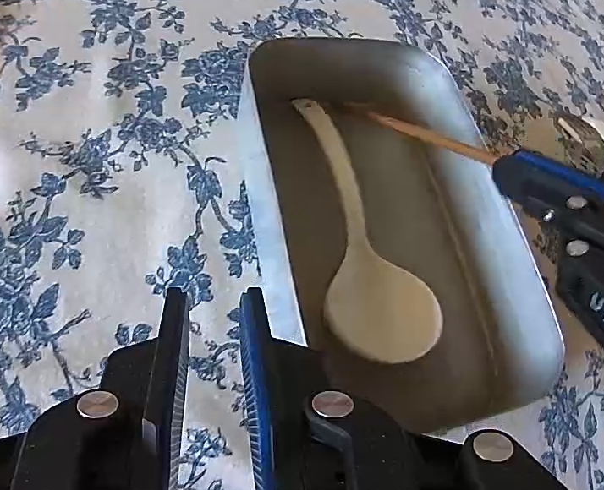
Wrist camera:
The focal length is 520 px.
### When you look at this picture and think about how far things are from the camera, which would you say is nearer, the point at [110, 20] or the point at [540, 79]?
Going with the point at [110, 20].

### When you look at this picture and think about how far things are from the camera, which would you say is nearer, the point at [132, 1] or the point at [39, 100]?
Going with the point at [39, 100].

### When you look at this picture and think about how far things are from the camera, which would you say is nearer, the point at [277, 246] or the point at [568, 59]?
Going with the point at [277, 246].

### Could you estimate how far the point at [80, 258] is from the camera?
Roughly 23.9 cm.

### Give the 3D distance separating the point at [540, 79] and the point at [80, 258].
The distance is about 38.2 cm.

